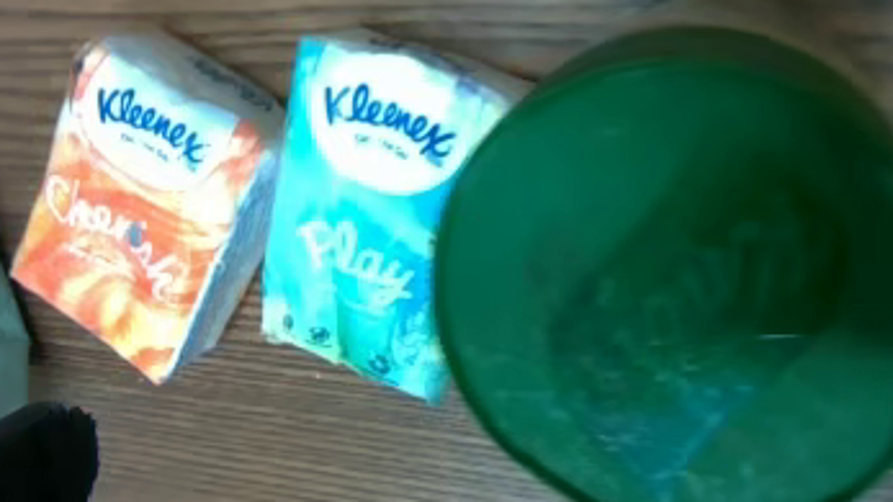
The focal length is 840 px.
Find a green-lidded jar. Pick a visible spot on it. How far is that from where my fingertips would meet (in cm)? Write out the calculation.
Where the fingertips would meet: at (513, 452), depth ~ 9.5 cm
Green-lidded jar: at (696, 294), depth ~ 10.3 cm
Forward = object depth - fingertip depth = 10.3 - 9.5 = 0.8 cm
Right of the fingertips ~ 2.2 cm
Down from the fingertips ~ -1.7 cm
Straight-line distance = sqrt(forward**2 + right**2 + down**2) = sqrt(0.8**2 + 2.2**2 + (-1.7)**2) = 2.9 cm
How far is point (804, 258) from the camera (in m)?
0.10
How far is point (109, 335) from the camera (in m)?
0.21
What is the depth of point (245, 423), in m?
0.24
